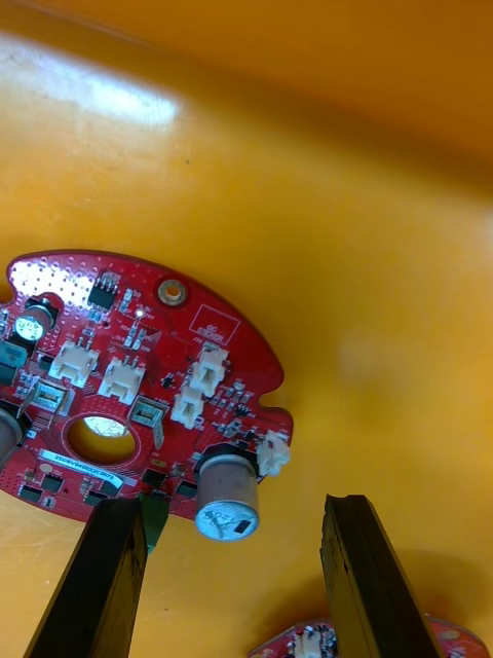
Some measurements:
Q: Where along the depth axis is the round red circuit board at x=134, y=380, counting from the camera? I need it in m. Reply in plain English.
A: That's 0.094m.
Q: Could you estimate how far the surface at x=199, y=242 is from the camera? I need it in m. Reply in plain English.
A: It's 0.098m away.
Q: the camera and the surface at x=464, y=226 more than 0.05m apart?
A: Yes
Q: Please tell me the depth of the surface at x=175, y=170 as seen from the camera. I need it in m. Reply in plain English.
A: The camera is 0.092m from the surface at x=175, y=170.
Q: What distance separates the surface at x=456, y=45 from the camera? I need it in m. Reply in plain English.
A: It's about 0.088m away.
